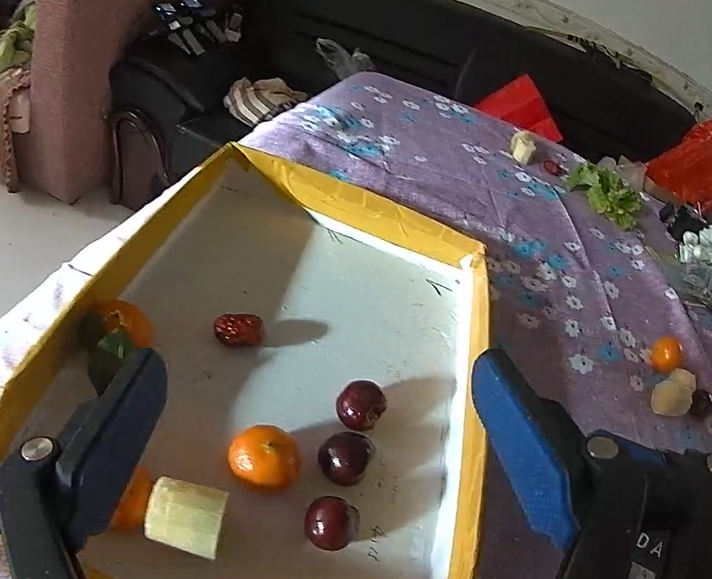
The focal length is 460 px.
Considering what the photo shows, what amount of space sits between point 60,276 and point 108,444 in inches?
9.40

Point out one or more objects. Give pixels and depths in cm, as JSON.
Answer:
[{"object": "black sofa", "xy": [396, 29], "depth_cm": 136.9}, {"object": "yellow-rimmed tray", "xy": [479, 324], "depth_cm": 30.9}, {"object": "peeled pale cylinder", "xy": [187, 516], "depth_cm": 16.2}, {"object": "pink armchair", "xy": [117, 29], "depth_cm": 101.8}, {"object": "date", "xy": [240, 328], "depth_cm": 26.3}]

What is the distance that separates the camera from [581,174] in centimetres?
59.0

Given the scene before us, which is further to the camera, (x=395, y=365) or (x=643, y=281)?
(x=643, y=281)

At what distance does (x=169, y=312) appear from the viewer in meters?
0.268

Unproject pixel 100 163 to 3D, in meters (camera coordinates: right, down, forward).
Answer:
(-0.856, -0.405, 1.309)

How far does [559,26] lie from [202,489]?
1.819 m

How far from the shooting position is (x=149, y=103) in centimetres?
113.4

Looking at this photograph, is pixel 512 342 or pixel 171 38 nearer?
pixel 512 342

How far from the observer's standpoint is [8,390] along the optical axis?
0.523 ft

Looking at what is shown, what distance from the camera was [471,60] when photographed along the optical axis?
135.9 centimetres

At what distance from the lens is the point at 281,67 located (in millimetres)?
1375

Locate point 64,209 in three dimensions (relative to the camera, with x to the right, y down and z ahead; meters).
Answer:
(-0.989, -0.247, 1.298)

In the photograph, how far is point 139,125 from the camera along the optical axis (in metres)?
1.183

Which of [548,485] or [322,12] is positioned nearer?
[548,485]

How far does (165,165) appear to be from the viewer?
1235 mm

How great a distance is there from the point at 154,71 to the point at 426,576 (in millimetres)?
1305

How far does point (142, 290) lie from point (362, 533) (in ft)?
0.646
